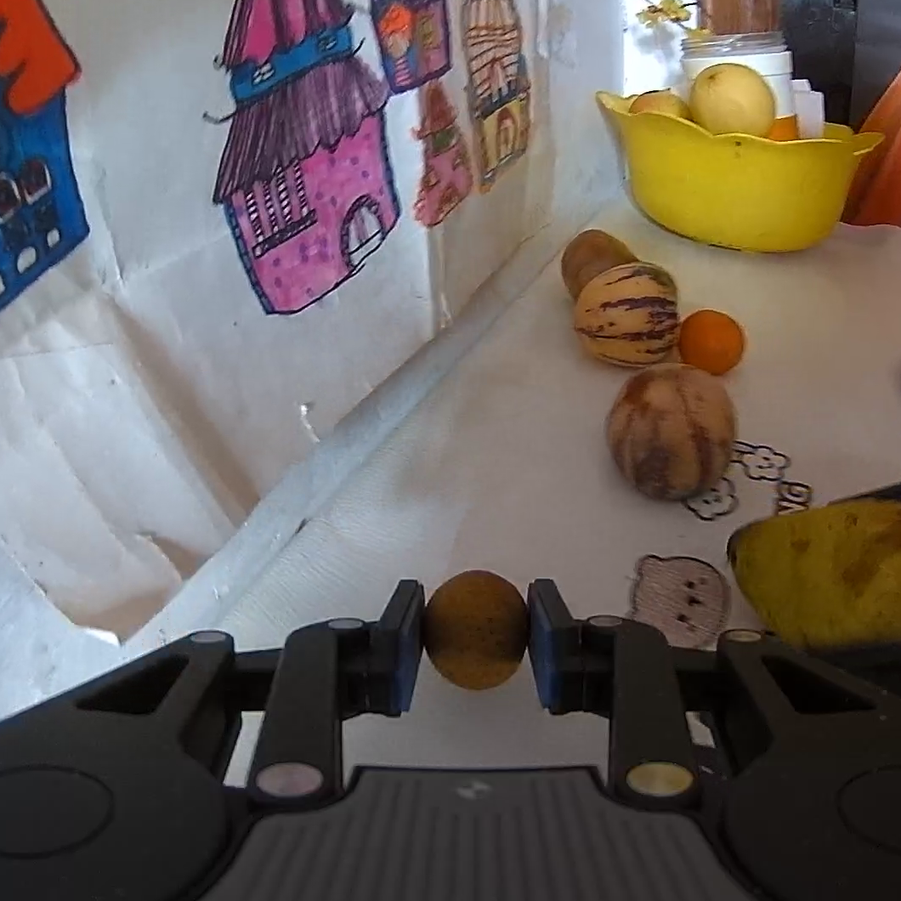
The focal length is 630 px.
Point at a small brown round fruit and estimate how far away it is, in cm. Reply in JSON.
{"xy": [475, 631], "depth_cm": 13.2}
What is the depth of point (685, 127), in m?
0.35
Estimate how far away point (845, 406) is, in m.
0.27
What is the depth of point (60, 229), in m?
0.11
